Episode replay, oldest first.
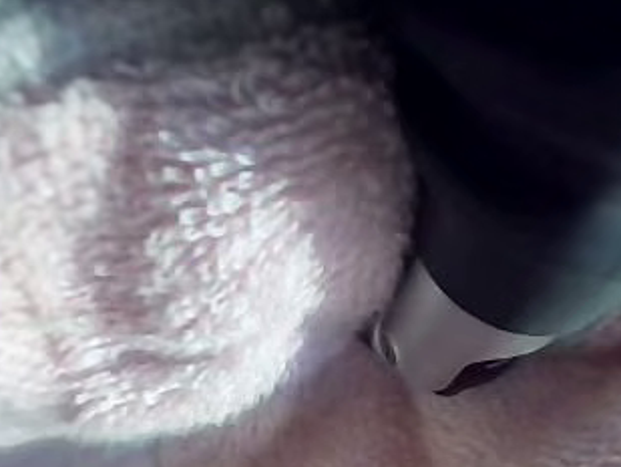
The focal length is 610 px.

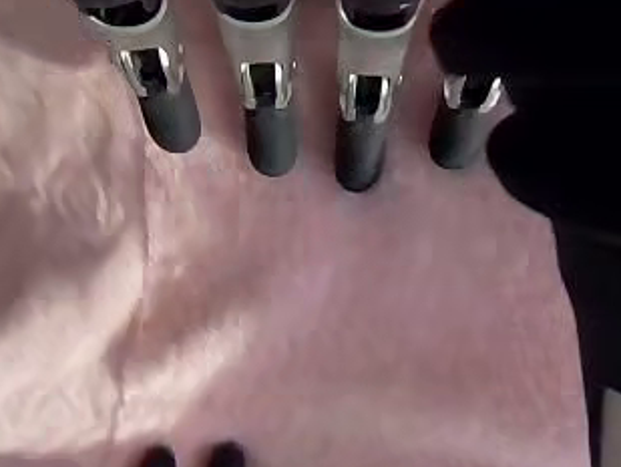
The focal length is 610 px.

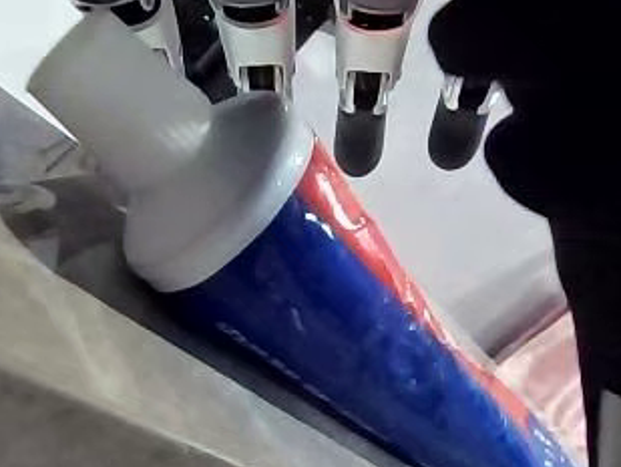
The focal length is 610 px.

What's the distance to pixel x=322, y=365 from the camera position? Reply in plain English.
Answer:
It's roughly 10.7 centimetres from the lens.
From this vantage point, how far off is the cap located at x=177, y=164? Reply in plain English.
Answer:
Around 9.6 centimetres.
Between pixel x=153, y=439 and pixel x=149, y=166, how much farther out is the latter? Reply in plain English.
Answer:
2.6 centimetres behind.
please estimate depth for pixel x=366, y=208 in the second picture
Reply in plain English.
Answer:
Around 16.8 centimetres.
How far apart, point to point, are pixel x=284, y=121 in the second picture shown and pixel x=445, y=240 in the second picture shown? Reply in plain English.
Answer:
It comes to 5.4 centimetres.
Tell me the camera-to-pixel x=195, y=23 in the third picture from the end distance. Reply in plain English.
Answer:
Somewhere near 7.9 centimetres.
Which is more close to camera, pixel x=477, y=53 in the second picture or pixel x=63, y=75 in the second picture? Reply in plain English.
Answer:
Pixel x=477, y=53 in the second picture sits closer.
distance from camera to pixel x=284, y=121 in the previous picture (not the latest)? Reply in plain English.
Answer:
Estimated at 15.2 centimetres.
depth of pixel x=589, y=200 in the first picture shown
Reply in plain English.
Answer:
It's 6.4 centimetres away.
